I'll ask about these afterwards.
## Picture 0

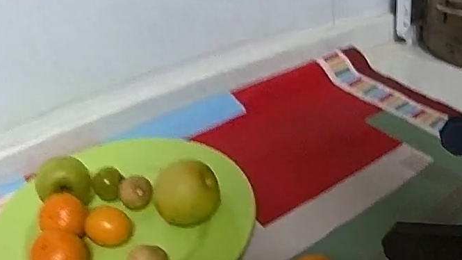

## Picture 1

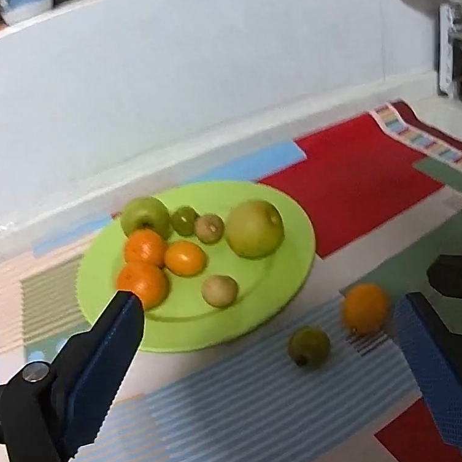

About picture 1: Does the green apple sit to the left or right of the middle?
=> Left
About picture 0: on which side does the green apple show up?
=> Left
